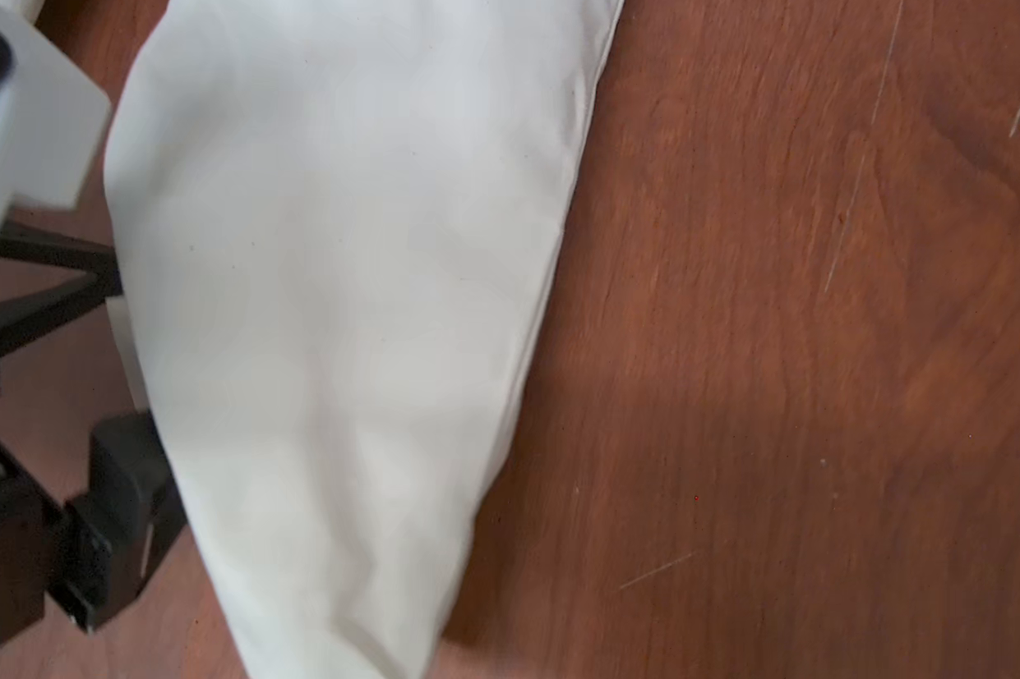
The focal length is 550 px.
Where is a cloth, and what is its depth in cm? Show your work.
Position in the image: (353, 120)
Opposite edges: (118, 256), (527, 363)
Apparent size = √((527 − 118)² + (363 − 256)²) = 423 px
True size ≈ 12.6 cm
Distance = focal length × true size ÷ apparent size = 550 × 12.6 ÷ 423 = 16.4 cm
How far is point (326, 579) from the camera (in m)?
0.150
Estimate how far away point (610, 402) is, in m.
0.192
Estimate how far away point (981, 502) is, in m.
0.159
